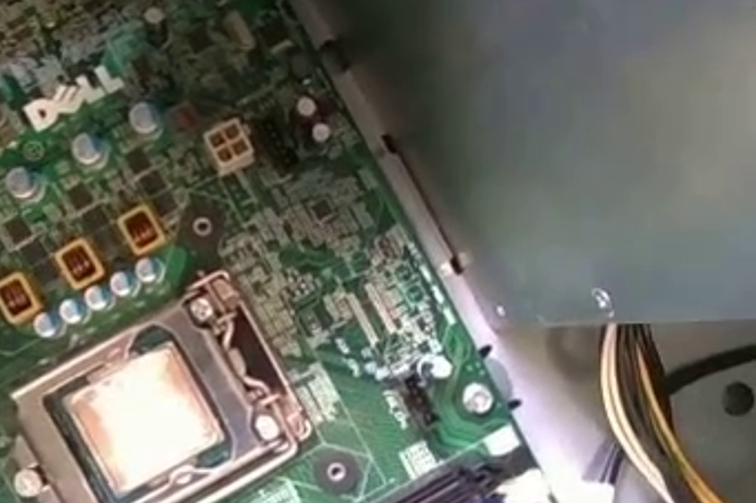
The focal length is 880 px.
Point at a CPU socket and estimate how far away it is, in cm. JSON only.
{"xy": [176, 413], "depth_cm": 22.9}
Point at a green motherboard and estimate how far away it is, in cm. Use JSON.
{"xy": [100, 335], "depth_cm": 23.1}
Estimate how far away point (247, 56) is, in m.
0.234
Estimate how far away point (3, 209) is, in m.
0.231
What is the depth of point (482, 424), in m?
0.240
